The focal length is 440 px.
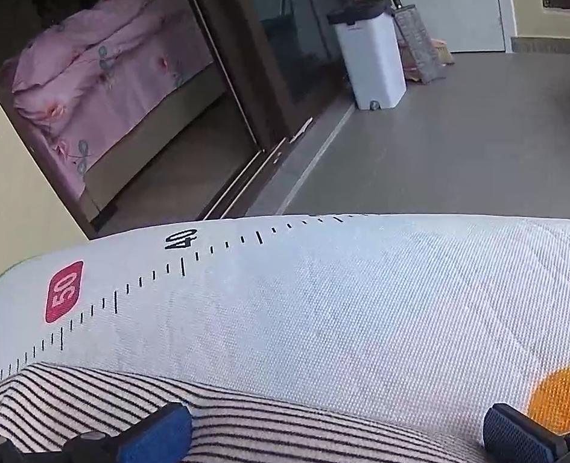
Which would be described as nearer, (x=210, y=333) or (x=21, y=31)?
(x=210, y=333)

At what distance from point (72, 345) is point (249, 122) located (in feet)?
4.024

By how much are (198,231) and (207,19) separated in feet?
3.598

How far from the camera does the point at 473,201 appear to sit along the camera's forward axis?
105.5cm

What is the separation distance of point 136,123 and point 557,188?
1.447 m

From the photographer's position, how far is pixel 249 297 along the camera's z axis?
0.240m

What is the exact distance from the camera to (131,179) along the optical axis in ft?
5.789

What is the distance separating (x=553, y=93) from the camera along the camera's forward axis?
52.42 inches

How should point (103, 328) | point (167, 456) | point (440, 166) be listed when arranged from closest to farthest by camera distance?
point (167, 456) < point (103, 328) < point (440, 166)

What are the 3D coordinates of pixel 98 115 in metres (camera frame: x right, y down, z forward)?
(-0.664, -0.426, 1.471)

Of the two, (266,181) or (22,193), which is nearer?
(22,193)

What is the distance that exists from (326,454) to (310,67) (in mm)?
1803

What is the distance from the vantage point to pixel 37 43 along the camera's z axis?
1.212 m

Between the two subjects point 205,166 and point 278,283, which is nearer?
point 278,283

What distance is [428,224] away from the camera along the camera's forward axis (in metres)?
0.242

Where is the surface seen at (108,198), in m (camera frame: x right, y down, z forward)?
(-0.661, -0.141, 1.607)

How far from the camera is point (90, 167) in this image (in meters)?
1.505

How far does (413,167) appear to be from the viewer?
123.5 centimetres

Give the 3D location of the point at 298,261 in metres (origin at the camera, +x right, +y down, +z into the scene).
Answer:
(0.007, 0.016, 0.250)

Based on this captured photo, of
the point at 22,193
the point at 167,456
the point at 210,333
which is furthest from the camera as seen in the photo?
the point at 22,193

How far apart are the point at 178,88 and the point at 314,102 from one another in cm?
61.0

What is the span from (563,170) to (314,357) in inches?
44.13

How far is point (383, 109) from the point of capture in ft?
5.162
